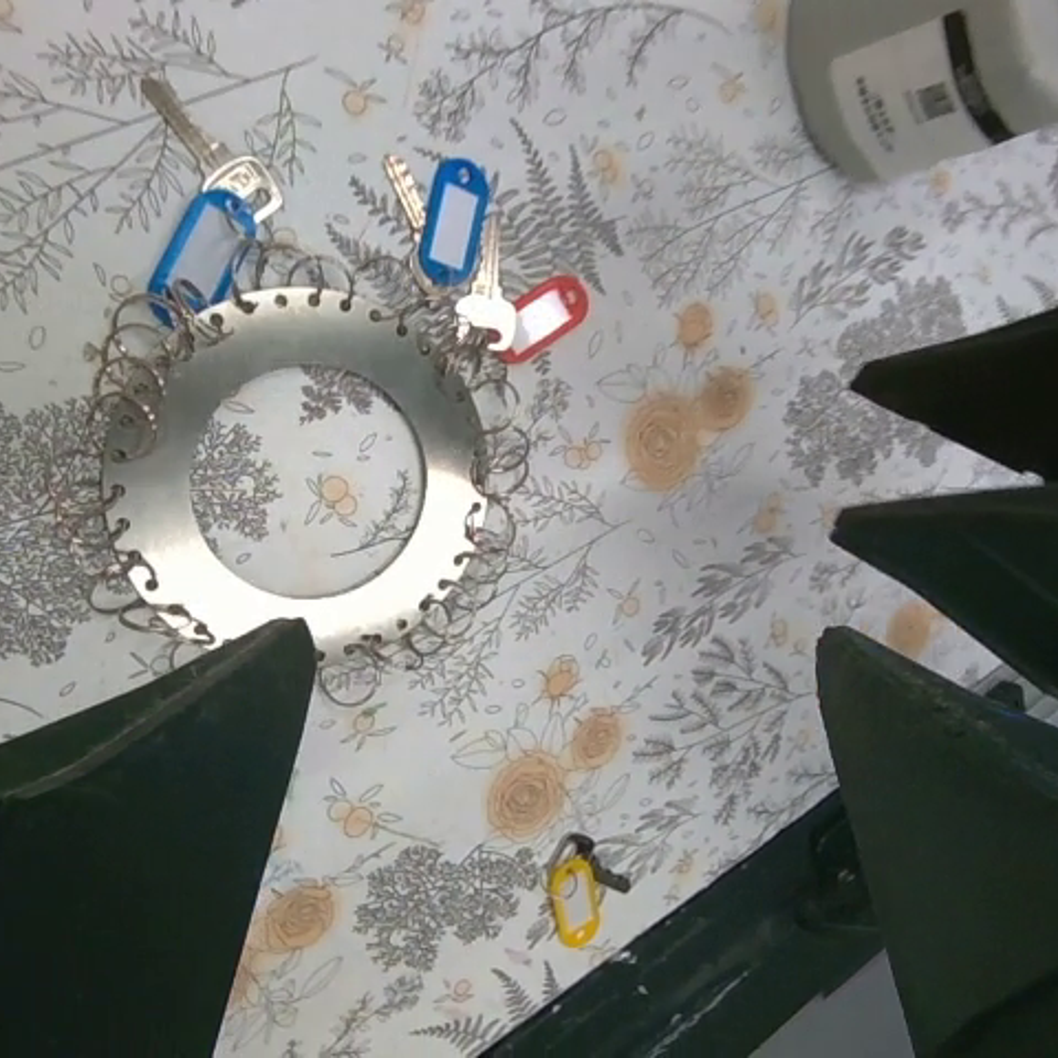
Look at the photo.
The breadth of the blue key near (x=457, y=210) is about 2.2 cm.
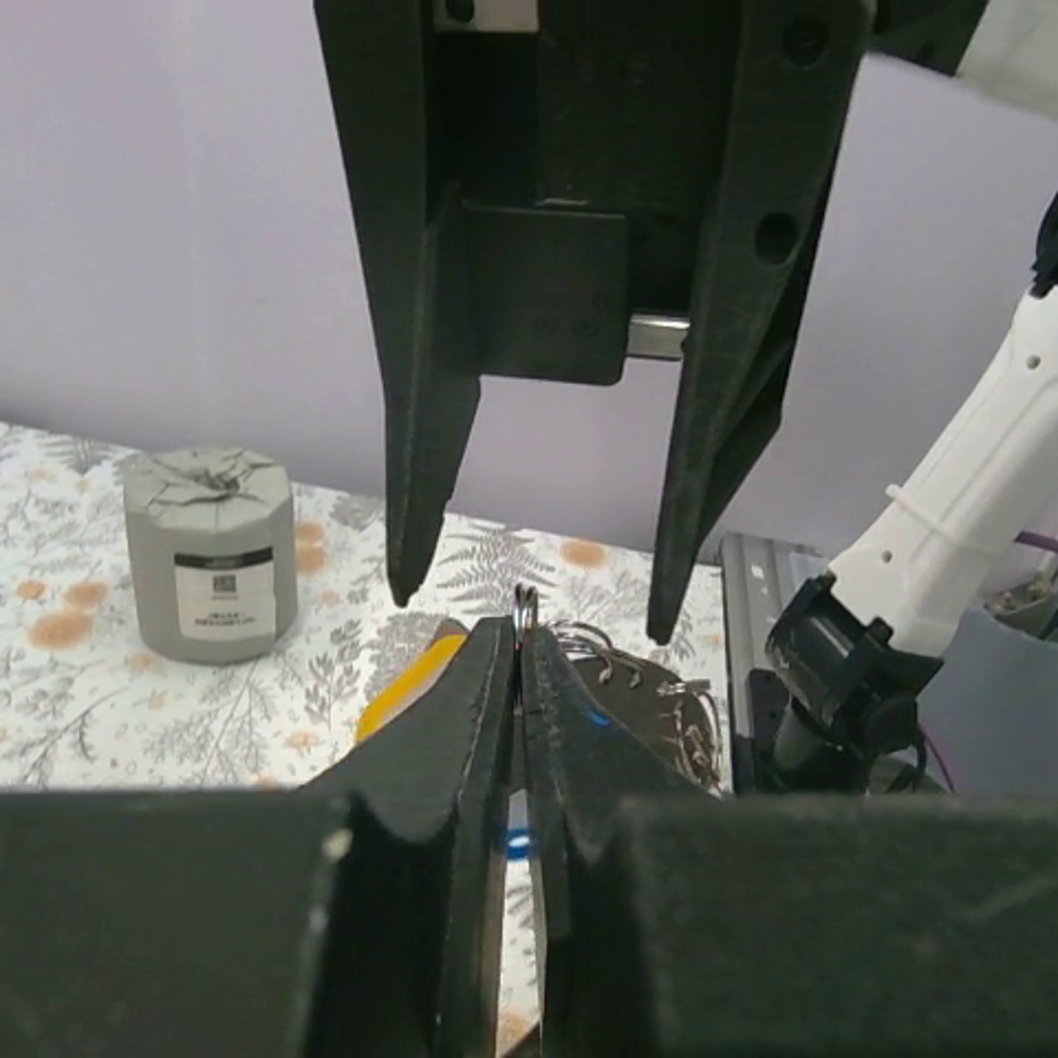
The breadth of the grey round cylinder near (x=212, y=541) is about 10.2 cm.
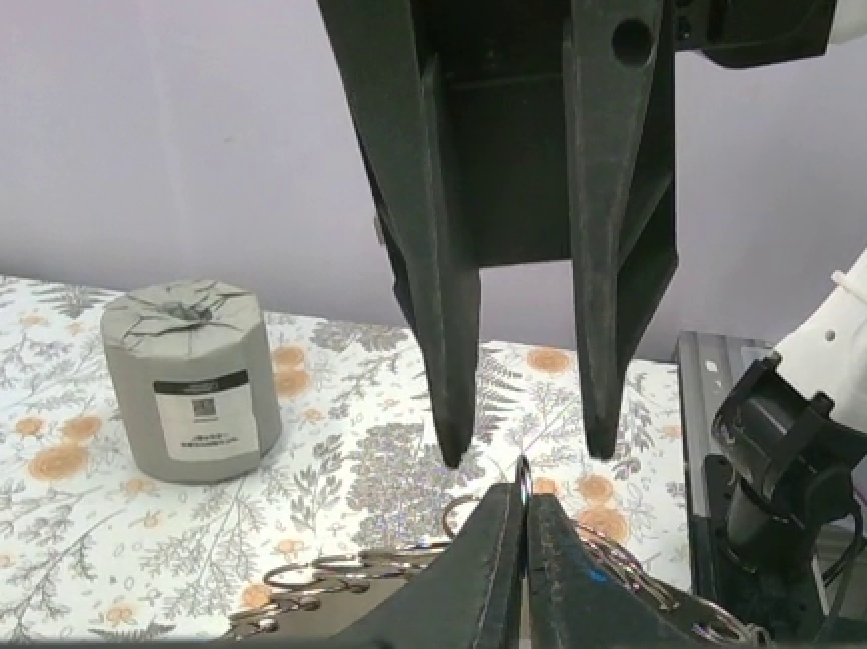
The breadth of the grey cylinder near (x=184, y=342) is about 10.2 cm.
